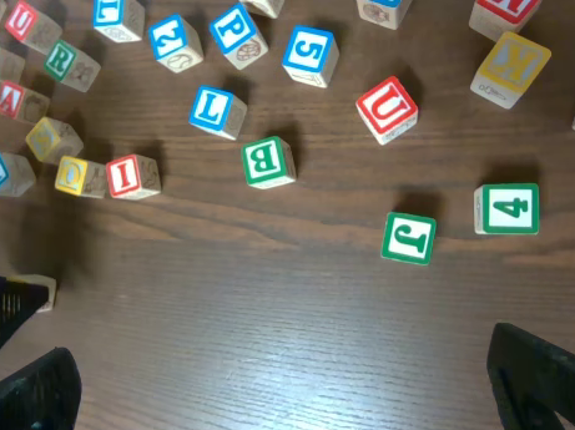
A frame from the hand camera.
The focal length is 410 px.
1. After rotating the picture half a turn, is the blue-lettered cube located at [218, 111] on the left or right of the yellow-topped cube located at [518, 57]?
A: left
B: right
B
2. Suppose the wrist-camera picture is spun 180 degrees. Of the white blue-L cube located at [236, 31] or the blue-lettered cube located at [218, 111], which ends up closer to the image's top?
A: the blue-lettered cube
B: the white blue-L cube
A
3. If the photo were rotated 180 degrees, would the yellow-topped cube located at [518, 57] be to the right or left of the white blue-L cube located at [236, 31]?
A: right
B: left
B
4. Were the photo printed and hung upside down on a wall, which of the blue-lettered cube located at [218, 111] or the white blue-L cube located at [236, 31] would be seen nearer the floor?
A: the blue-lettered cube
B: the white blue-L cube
B
